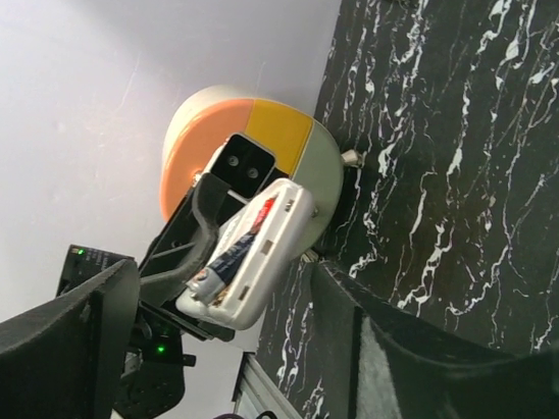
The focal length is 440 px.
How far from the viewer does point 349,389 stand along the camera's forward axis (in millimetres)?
101

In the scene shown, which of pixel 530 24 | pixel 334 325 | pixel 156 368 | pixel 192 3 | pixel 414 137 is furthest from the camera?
pixel 192 3

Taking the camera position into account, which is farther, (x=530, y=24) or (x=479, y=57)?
(x=479, y=57)

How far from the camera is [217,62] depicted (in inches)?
30.22

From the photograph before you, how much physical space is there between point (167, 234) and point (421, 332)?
21.7 cm

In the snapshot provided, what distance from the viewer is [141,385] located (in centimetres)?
35.3

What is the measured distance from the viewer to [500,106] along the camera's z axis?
0.42 metres

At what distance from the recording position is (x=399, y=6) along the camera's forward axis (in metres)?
0.63

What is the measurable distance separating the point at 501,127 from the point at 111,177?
56.5 centimetres

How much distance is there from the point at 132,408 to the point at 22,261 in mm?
434

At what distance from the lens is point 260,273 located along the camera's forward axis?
137 millimetres

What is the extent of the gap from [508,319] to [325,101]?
51.5 centimetres

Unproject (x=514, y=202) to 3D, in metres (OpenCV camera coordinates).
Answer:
(0.193, -0.006, 0.378)

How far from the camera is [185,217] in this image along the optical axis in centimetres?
29.0

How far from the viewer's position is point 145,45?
0.72 metres

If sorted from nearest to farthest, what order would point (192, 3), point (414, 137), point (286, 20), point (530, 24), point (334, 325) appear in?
1. point (334, 325)
2. point (530, 24)
3. point (414, 137)
4. point (192, 3)
5. point (286, 20)

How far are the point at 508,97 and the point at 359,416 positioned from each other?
0.40 metres

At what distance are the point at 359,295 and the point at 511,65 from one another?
0.39m

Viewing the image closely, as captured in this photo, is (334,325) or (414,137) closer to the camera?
(334,325)

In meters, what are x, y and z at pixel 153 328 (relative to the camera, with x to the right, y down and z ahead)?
(-0.103, 0.098, 0.352)

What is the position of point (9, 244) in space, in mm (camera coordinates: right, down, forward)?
(-427, 55, 665)

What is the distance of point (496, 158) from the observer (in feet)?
1.34

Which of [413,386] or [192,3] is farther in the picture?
[192,3]
